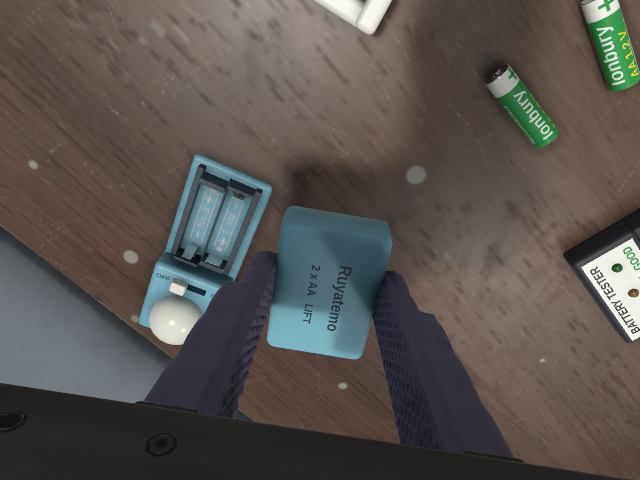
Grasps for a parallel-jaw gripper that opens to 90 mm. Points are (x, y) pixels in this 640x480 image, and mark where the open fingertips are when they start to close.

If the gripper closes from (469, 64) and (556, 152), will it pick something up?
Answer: Yes

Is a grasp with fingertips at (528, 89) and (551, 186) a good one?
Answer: No

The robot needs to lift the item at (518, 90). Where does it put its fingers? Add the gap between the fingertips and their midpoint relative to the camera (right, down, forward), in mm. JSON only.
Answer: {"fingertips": [[490, 129], [548, 81]], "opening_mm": 37, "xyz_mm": [111, -75, 233]}

